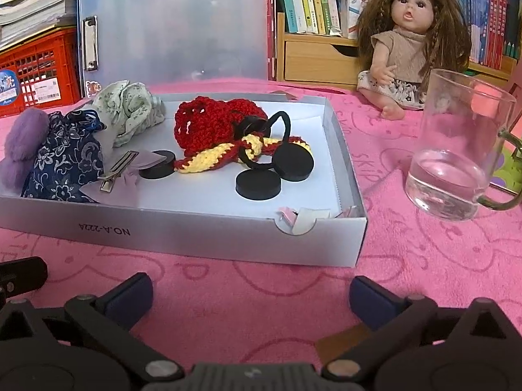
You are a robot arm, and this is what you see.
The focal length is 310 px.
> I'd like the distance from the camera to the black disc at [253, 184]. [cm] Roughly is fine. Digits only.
22
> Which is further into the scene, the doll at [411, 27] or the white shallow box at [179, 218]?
doll
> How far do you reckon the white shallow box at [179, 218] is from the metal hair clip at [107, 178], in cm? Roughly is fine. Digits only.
10
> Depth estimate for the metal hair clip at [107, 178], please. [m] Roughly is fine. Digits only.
0.22
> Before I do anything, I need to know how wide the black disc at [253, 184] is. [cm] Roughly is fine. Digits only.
3
